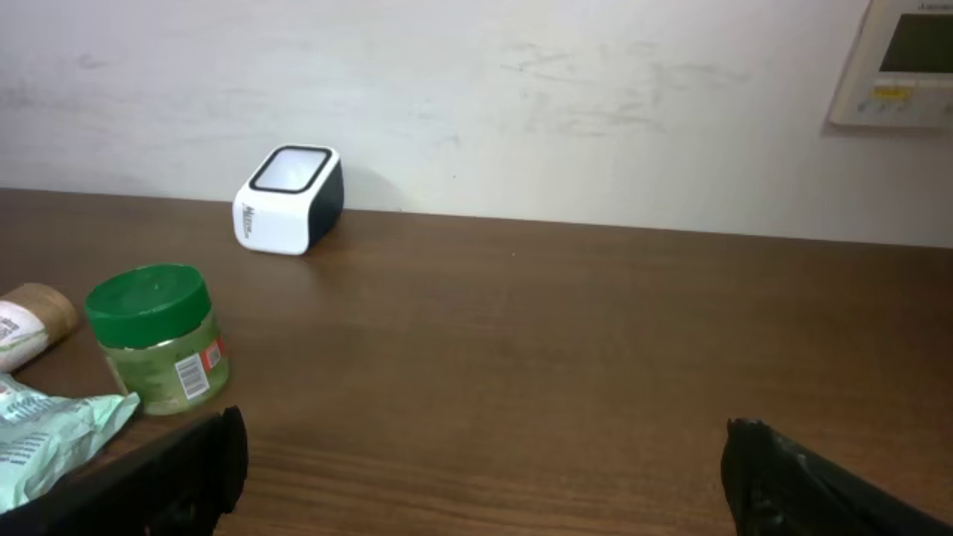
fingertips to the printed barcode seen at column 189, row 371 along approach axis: 18.5 cm
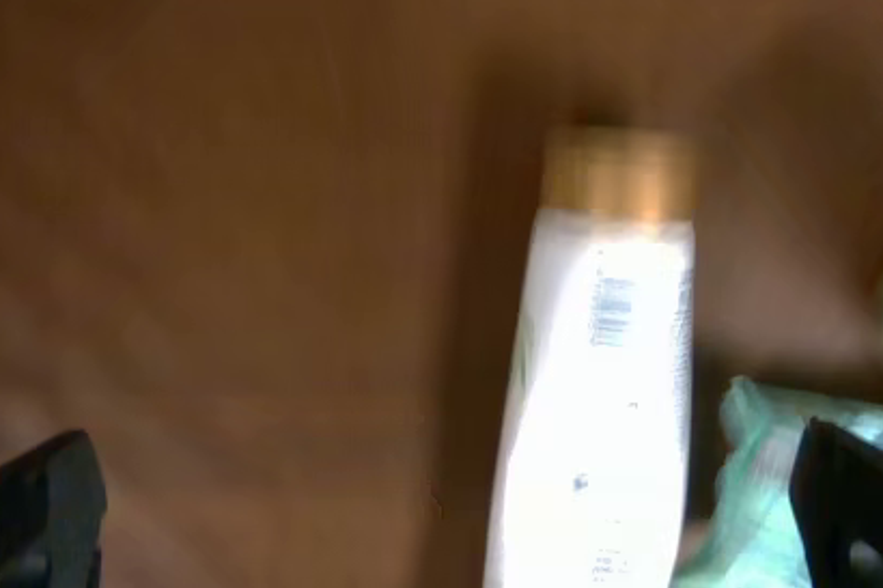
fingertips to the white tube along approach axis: 9.3 cm
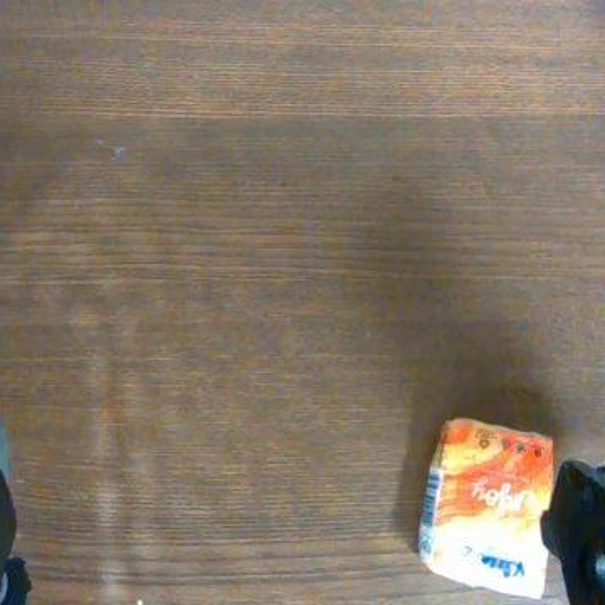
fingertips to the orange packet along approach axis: 13.6 cm
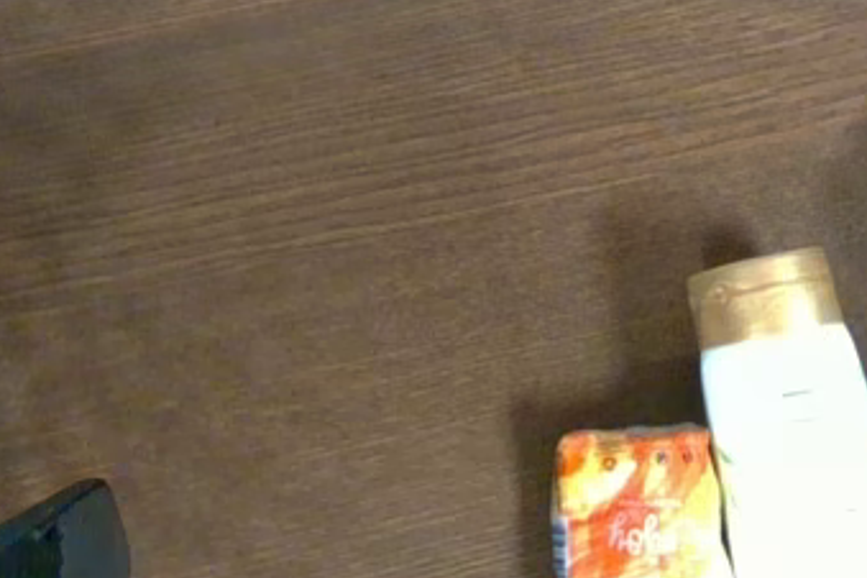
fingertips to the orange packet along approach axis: 11.9 cm
